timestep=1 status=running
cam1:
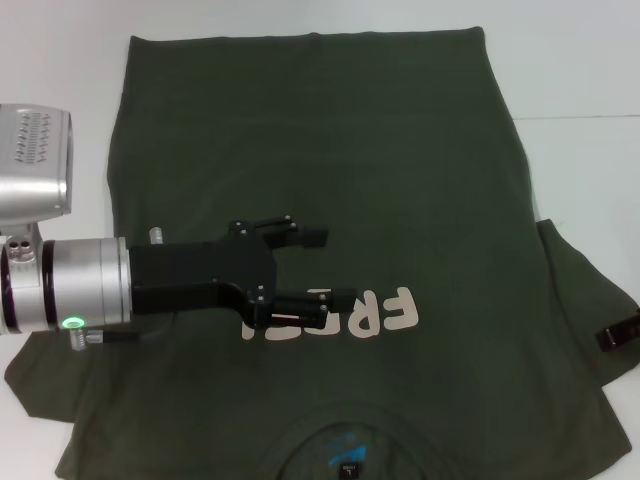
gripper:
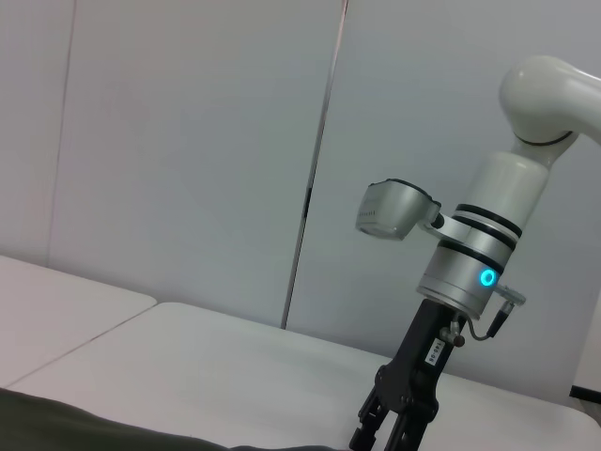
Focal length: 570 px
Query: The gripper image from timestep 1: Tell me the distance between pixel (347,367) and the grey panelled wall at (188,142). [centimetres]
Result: Around 36.9 centimetres
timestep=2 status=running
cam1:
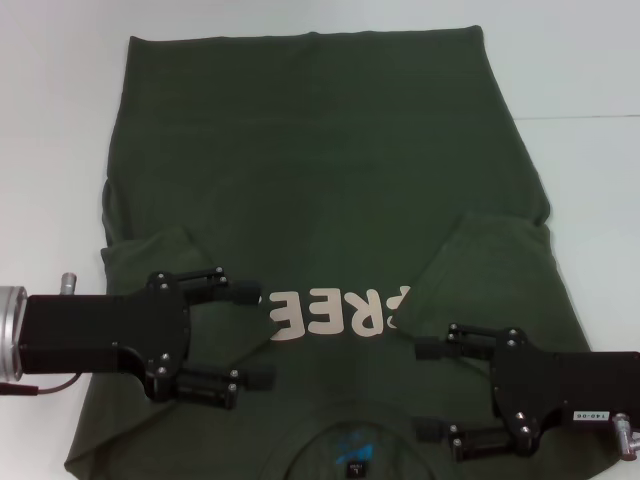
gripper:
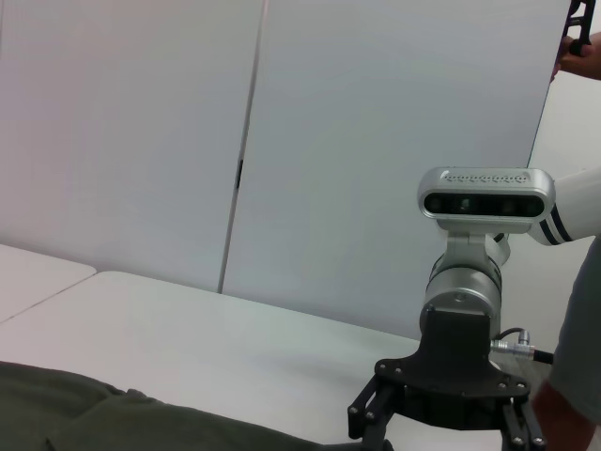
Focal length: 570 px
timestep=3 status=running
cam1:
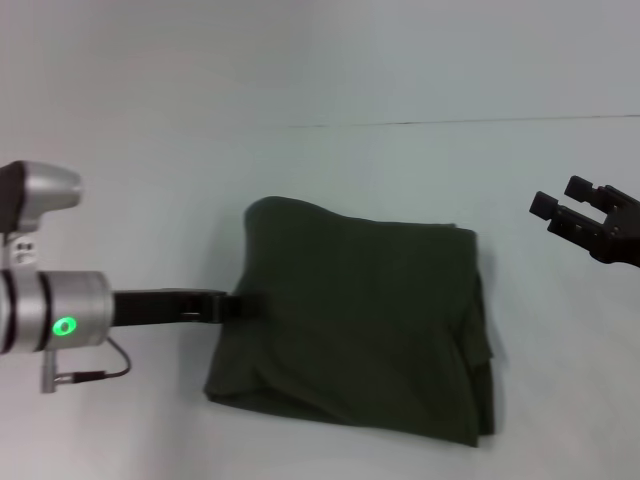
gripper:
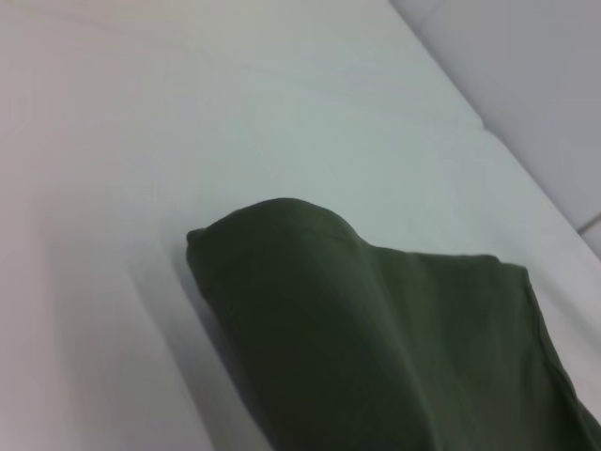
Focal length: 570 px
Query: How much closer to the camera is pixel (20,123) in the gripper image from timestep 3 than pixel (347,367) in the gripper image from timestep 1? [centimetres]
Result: 44.1 centimetres
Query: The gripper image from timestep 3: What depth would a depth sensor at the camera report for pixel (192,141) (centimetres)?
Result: Around 33.5 centimetres
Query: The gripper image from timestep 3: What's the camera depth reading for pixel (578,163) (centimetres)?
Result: Around 73.5 centimetres
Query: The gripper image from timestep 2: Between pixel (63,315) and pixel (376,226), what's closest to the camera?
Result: Pixel (63,315)
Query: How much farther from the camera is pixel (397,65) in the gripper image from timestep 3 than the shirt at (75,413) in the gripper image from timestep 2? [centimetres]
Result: 22.8 centimetres
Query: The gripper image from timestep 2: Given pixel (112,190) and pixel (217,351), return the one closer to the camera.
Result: Pixel (217,351)
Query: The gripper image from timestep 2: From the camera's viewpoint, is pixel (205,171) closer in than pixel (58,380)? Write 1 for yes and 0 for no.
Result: 0
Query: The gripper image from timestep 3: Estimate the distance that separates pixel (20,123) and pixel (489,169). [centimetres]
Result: Around 54.4 centimetres
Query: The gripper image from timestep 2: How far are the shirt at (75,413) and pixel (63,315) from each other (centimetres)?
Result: Around 22.4 centimetres
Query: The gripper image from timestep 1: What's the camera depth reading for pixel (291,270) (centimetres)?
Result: Around 78.1 centimetres
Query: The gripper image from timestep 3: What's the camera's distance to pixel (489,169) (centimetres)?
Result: Around 67.4 centimetres
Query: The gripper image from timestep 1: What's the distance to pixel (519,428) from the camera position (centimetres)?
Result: Around 62.8 centimetres
